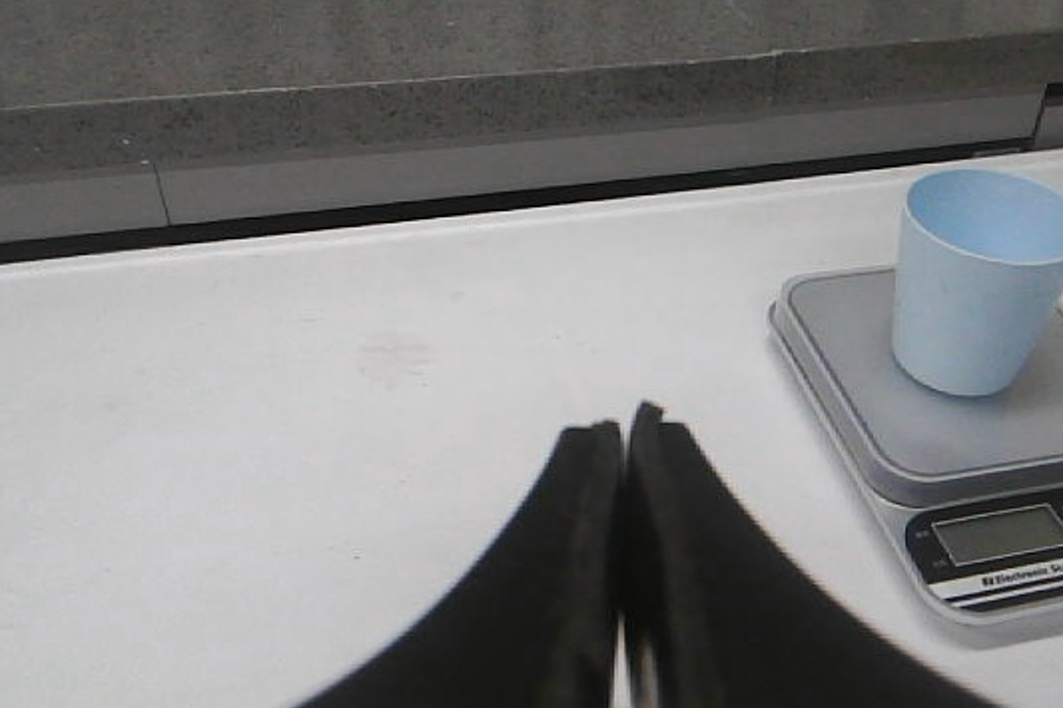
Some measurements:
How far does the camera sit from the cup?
39.4 centimeters
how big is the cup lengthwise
10.3 centimeters
